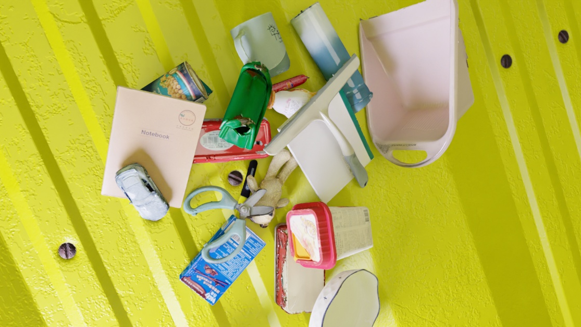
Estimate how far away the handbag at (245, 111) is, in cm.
82.3
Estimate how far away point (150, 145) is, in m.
0.83
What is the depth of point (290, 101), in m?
0.88
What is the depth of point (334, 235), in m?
0.80
